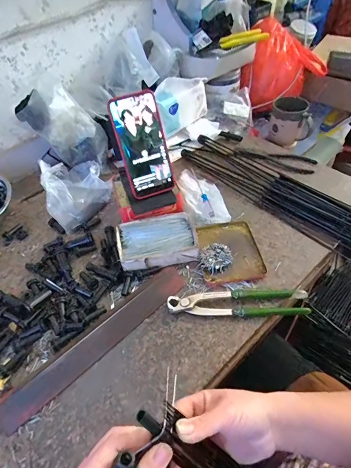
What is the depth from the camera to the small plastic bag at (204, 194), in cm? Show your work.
Edge pixels: (186, 169), (210, 224)
Actual size parallel to the image plane ≈ 11.6 cm
Size in the image = sqrt((210 - 186)^2 + (224 - 169)^2) = 60 px
Focal length ≈ 300 px
Distance from the camera = focal length * actual size / size in the image = 300 * 11.6 / 60 = 58.0 cm
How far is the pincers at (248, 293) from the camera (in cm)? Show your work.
Edge pixels: (167, 308), (309, 309)
Actual size parallel to the image plane ≈ 20.7 cm
Size in the image = sqrt((309 - 167)^2 + (309 - 308)^2) = 142 px
Distance from the camera = focal length * actual size / size in the image = 300 * 20.7 / 142 = 43.7 cm
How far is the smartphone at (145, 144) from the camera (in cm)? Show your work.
Edge pixels: (129, 94), (156, 195)
Actual size parallel to the image plane ≈ 17.4 cm
Size in the image = sqrt((156 - 129)^2 + (195 - 94)^2) = 105 px
Distance from the camera = focal length * actual size / size in the image = 300 * 17.4 / 105 = 49.7 cm
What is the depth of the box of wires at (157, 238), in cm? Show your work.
Edge pixels: (117, 249), (196, 235)
Actual size parallel to the image plane ≈ 13.6 cm
Size in the image = sqrt((196 - 117)^2 + (249 - 235)^2) = 80 px
Distance from the camera = focal length * actual size / size in the image = 300 * 13.6 / 80 = 51.0 cm
